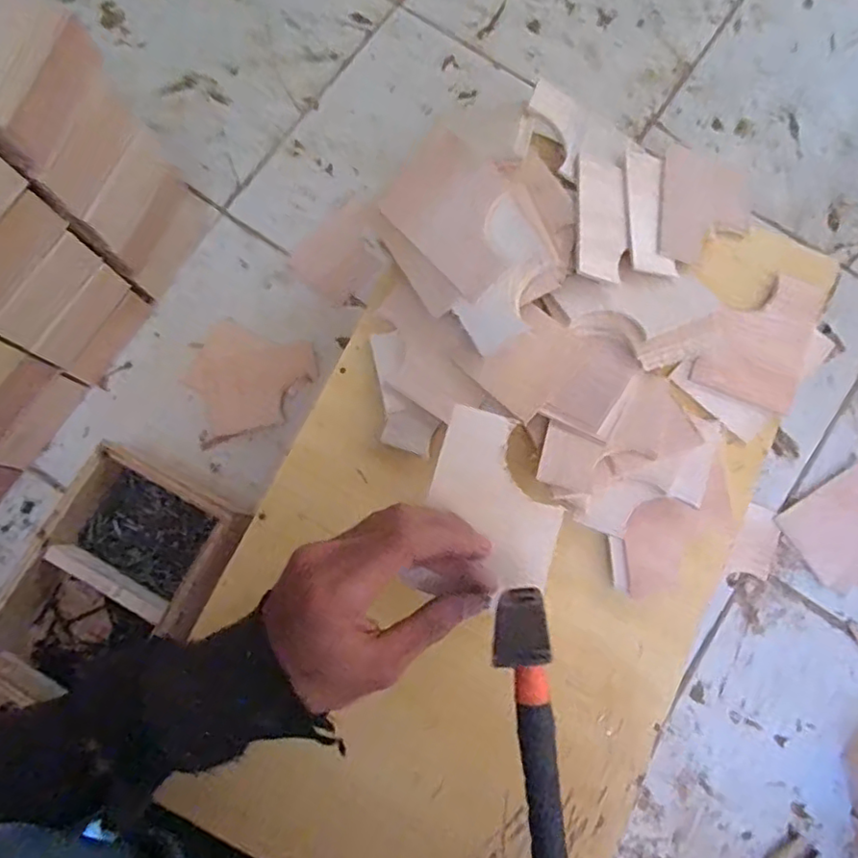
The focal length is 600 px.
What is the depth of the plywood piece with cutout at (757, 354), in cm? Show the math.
Opposite edges: (789, 275), (738, 400)
True size ≈ 9.5 cm
Size in the image = √((789 - 738)² + (400 - 275)²) = 135 px
Depth = focal length · true size / size in the image = 600 · 9.5 / 135 = 42.2 cm
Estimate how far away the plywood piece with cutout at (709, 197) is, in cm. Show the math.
Opposite edges: (688, 148), (688, 265)
True size ≈ 8.7 cm
Size in the image = 265 - 148 = 117 px
Depth = focal length · true size / size in the image = 600 · 8.7 / 117 = 44.6 cm
